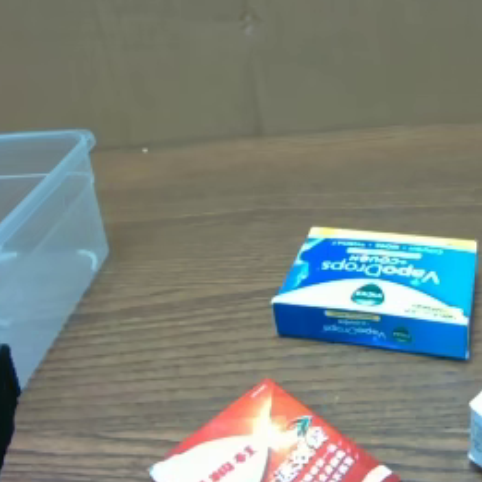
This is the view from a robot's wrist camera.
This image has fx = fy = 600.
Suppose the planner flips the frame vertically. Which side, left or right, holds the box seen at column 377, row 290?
right

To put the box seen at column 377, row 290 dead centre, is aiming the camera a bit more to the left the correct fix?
no

